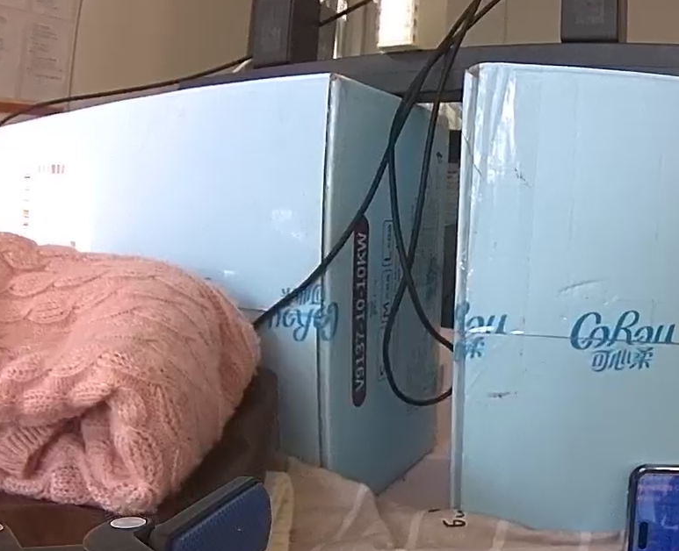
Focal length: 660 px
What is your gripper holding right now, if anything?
You don't appear to be holding anything.

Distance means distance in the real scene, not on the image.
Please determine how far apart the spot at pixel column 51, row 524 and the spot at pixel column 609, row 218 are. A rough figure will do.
approx. 30 centimeters

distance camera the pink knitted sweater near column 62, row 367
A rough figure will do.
approx. 26 centimeters

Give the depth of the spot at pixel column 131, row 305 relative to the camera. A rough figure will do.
approx. 30 centimeters

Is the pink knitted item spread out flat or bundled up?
Bundled up

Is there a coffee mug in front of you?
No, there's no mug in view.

